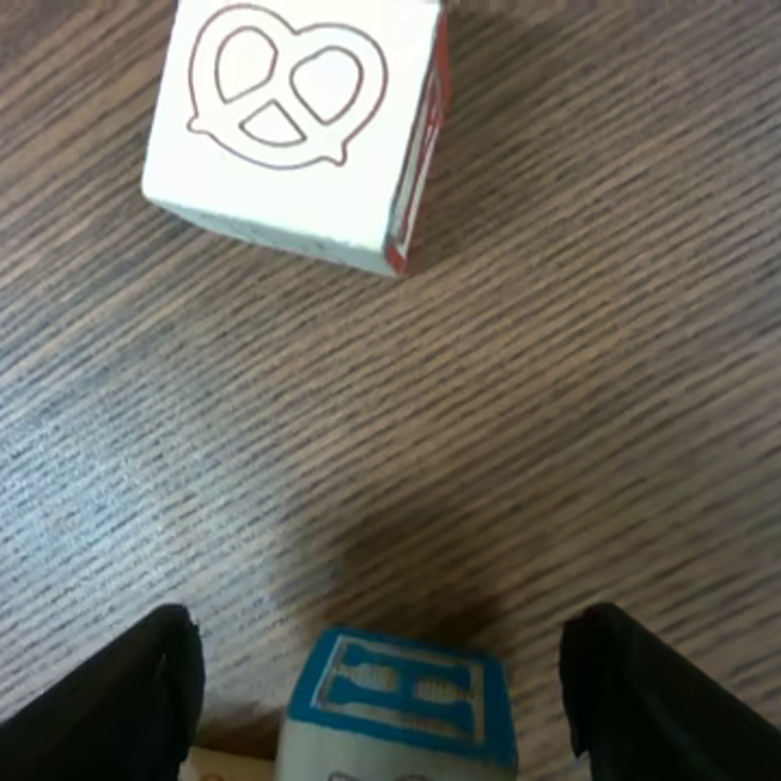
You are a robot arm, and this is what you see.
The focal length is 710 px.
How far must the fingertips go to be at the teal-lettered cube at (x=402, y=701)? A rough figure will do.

1 centimeter

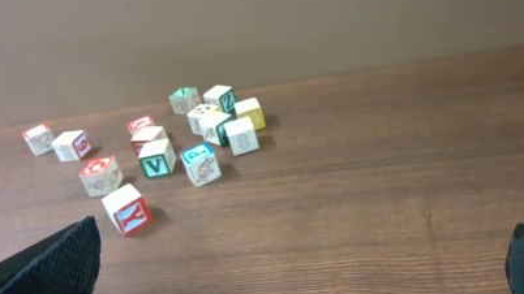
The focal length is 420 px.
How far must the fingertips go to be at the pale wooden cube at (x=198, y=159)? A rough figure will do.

36 centimeters

